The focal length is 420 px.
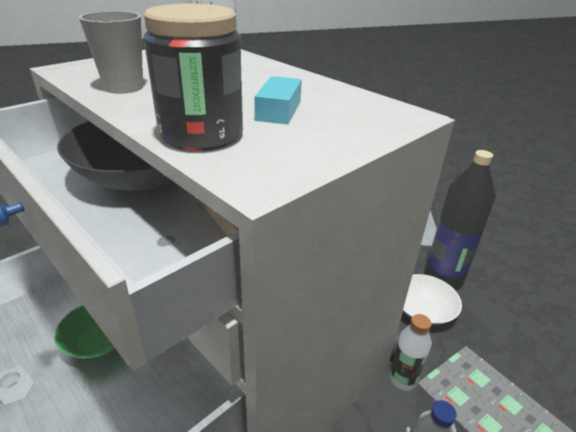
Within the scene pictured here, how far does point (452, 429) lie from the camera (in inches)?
21.84

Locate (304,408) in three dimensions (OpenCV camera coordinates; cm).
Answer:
(2.2, 25.3, 55.8)

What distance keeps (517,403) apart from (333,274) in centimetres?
48.5

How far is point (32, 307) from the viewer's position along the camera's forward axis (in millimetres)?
678

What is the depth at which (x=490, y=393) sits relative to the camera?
714 millimetres

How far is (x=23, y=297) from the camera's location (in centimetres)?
69.5

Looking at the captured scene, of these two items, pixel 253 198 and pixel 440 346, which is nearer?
pixel 253 198

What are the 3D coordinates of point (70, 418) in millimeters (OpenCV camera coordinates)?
(-272, 254, 531)

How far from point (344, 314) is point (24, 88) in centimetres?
198.2

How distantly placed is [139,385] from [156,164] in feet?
1.091

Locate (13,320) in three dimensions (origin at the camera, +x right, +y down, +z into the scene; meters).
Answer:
(-0.425, 0.162, 0.655)

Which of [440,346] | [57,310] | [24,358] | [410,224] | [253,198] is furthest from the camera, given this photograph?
[440,346]

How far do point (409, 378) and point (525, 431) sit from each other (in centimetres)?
18.5

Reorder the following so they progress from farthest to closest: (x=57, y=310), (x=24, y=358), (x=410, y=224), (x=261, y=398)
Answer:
(x=57, y=310)
(x=24, y=358)
(x=410, y=224)
(x=261, y=398)

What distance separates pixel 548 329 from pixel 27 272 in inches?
38.08

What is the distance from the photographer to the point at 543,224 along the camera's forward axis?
3.778 ft

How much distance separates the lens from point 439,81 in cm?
218.4

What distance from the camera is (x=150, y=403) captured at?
551mm

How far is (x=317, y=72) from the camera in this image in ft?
7.360

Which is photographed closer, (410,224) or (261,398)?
(261,398)

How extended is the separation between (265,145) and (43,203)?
20.4 centimetres

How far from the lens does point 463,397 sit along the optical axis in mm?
707

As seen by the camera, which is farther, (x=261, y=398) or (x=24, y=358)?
(x=24, y=358)
